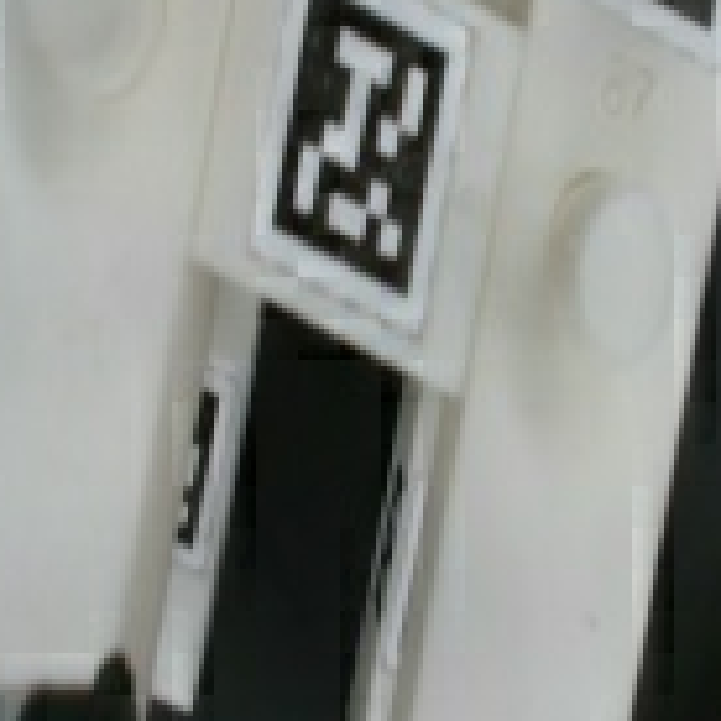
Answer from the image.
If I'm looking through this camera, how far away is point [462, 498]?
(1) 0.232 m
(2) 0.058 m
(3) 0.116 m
3
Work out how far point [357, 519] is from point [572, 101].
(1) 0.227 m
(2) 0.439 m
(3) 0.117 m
3
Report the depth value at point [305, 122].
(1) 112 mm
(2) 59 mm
1
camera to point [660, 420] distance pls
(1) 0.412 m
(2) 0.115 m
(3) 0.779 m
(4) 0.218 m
2
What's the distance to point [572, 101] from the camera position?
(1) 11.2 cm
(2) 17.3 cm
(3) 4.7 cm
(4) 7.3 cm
1
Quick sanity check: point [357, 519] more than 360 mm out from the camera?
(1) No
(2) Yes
1
